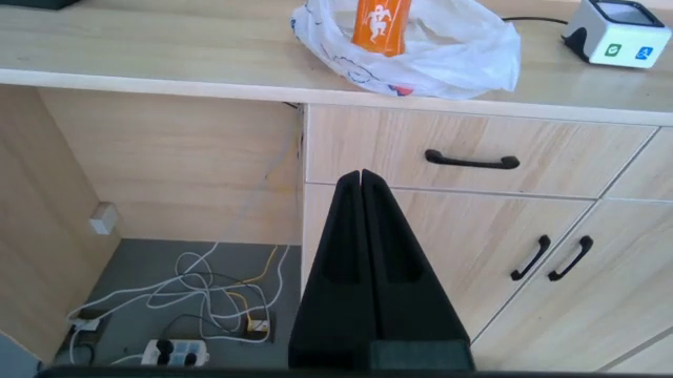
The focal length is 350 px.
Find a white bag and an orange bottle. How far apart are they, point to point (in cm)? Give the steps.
White bag: pixel (459, 62), depth ≈ 33.9 cm
Orange bottle: pixel (382, 20), depth ≈ 38.6 cm
Difference in the image plane ≈ 9.5 cm
Depth difference = 38.6 − 33.9 = 4.7 cm
Straight-line distance = √(difference in the image plane² + depth difference²) = √(9.5² + 4.7²) = 10.6 cm
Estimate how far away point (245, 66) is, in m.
0.424
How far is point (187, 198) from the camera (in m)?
1.153
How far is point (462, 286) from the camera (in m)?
0.684
